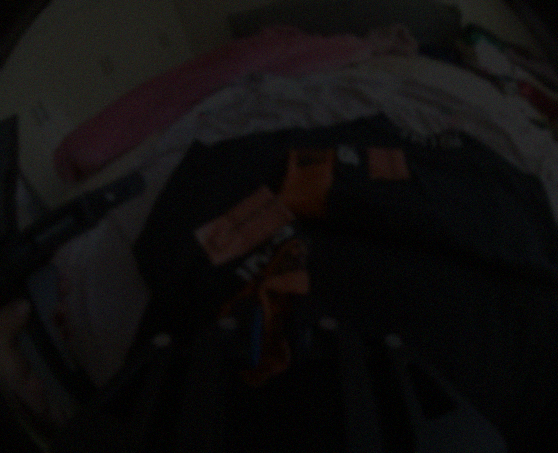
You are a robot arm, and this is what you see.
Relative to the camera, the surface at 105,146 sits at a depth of 22 inches.
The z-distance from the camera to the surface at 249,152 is 10 inches.
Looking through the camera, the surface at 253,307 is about 4 inches away.
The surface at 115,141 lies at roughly 23 inches from the camera.
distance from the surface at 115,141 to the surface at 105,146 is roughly 2 inches
